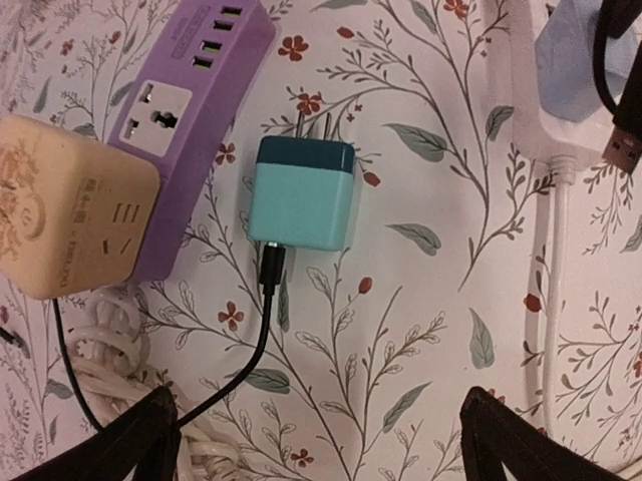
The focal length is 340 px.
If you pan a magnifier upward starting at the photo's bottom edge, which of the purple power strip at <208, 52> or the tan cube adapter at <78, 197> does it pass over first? The tan cube adapter.
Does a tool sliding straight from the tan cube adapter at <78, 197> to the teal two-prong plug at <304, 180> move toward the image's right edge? Yes.
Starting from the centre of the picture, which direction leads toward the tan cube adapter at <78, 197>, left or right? Left.
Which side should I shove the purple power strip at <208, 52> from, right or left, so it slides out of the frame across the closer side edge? Right.
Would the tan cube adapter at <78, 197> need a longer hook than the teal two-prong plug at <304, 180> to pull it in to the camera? No.
